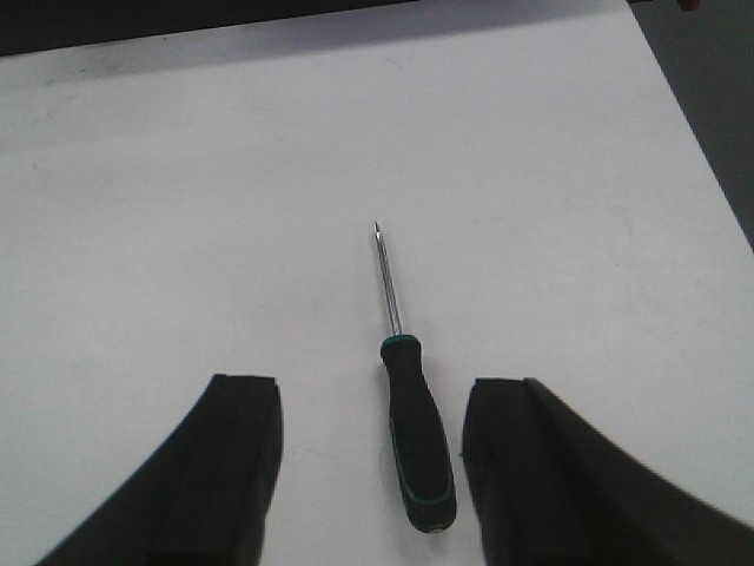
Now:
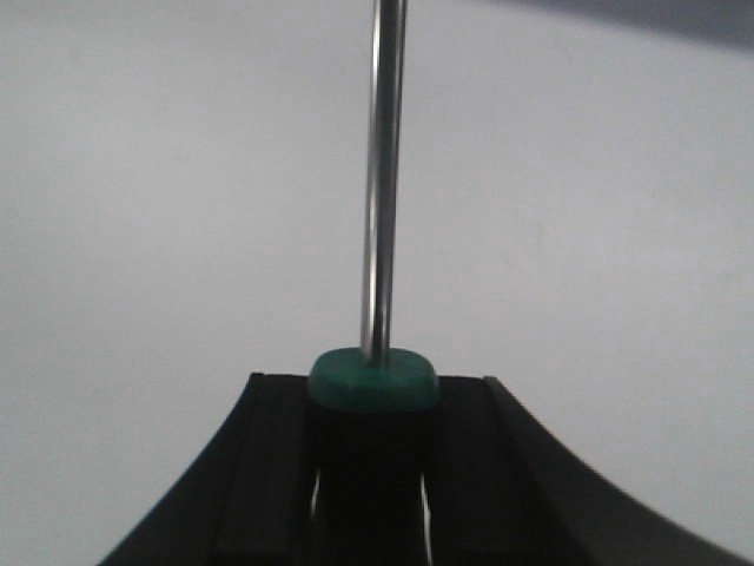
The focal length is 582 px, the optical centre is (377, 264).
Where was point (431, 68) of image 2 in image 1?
[296, 79]
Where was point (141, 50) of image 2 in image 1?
[73, 129]
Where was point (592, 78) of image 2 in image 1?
[417, 52]
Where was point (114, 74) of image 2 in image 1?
[55, 150]
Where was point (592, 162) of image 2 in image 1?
[431, 102]
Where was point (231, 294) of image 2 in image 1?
[170, 265]
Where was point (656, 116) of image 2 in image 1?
[471, 61]
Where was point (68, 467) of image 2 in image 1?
[59, 420]
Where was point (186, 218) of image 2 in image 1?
[126, 226]
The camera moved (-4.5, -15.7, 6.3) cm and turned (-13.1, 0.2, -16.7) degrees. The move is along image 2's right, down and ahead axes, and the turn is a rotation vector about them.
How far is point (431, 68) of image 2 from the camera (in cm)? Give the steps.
Match in image 1: (296, 79)
Lens distortion: small
With the camera's turn undone = (296, 79) rotated by (13.1, -0.2, 16.7) degrees = (368, -99)
Disparity in y = -99 − 68 = -167 px
Pixels from centre = -99 − 264 = -363 px
Depth = (focal length × move down − pixels from centre × move ahead) ÷ disparity = (582 × (-15.7) − (-363) × 6.3) ÷ (-167) = (-9137.4 − (-2286.9)) ÷ (-167) = -6850.5 ÷ (-167) = 41.0 cm
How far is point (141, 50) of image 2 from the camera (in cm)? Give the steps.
Match in image 1: (73, 129)
Lens distortion: small
With the camera's turn undone = (73, 129) rotated by (13.1, -0.2, 16.7) degrees = (116, -115)
Disparity in y = -115 − 50 = -165 px
Pixels from centre = -115 − 264 = -379 px
Depth = (focal length × move down − pixels from centre × move ahead) ÷ disparity = (582 × (-15.7) − (-379) × 6.3) ÷ (-165) = (-9137.4 − (-2387.7)) ÷ (-165) = -6749.7 ÷ (-165) = 40.9 cm
